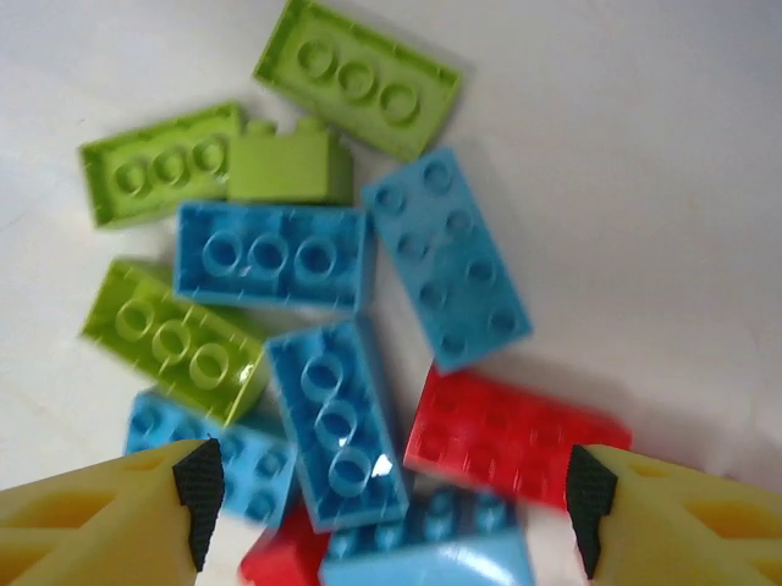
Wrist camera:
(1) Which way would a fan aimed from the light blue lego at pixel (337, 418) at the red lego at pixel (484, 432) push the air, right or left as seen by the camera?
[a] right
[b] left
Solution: a
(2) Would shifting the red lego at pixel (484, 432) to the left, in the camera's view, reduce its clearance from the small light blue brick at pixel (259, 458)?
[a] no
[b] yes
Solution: b
